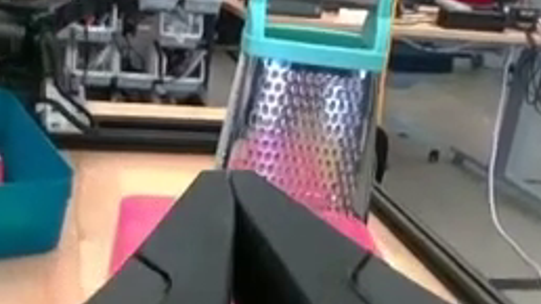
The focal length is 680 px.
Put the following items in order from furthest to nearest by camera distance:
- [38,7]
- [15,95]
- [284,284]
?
[15,95] > [38,7] > [284,284]

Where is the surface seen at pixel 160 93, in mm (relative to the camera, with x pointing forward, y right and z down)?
(2273, -382, -200)

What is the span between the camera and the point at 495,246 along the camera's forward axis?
8.268 feet

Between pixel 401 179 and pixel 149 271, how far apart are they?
298.7 centimetres

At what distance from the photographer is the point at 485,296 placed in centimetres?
56.8

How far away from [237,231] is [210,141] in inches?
27.75

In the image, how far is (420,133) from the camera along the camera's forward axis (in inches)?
143.01

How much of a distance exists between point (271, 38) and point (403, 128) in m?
3.218

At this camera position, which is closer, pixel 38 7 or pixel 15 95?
pixel 38 7

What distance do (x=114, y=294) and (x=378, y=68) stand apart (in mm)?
490

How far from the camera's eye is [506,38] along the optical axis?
2.580 meters

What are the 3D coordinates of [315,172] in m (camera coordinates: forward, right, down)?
(0.566, 0.033, 0.016)

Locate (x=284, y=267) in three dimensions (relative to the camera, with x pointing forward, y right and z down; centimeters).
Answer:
(7.5, 0.1, 1.2)

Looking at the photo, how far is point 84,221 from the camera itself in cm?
59.7

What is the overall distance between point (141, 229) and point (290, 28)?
0.197 metres

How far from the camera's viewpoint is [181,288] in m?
0.067

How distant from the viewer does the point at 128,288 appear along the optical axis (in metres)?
0.066

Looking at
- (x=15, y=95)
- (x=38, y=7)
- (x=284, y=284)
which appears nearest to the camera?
(x=284, y=284)

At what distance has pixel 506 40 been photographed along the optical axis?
100.97 inches

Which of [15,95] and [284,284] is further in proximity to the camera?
[15,95]

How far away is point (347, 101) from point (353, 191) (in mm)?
76

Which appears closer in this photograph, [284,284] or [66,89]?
[284,284]

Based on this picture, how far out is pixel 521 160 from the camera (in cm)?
333.1
